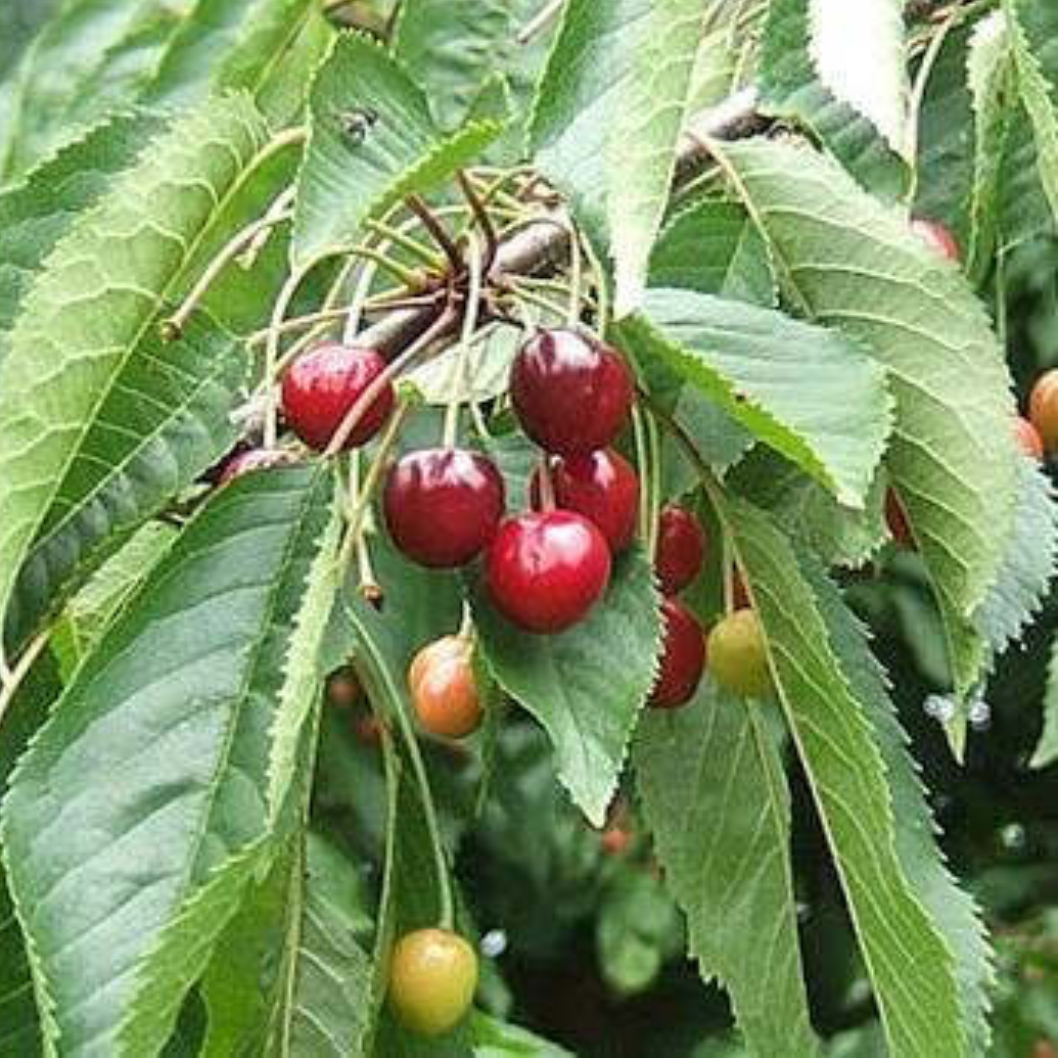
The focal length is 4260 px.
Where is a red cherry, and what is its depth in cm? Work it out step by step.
Location: (547, 568)
Edge pixels: (501, 611), (593, 525)
Size in the image = √((593 - 501)² + (611 - 525)²) = 126 px
True size ≈ 2.0 cm
Distance = focal length · true size / size in the image = 4260 · 2.0 / 126 = 67.6 cm
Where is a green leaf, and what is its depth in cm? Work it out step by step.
Location: (918, 351)
Edge pixels: (801, 148), (979, 670)
Size in the image = √((979 - 801)² + (670 - 148)²) = 552 px
True size ≈ 9.0 cm
Distance = focal length · true size / size in the image = 4260 · 9.0 / 552 = 69.5 cm
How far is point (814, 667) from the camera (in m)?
0.690
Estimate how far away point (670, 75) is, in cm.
68.1
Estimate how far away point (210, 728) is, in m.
0.668
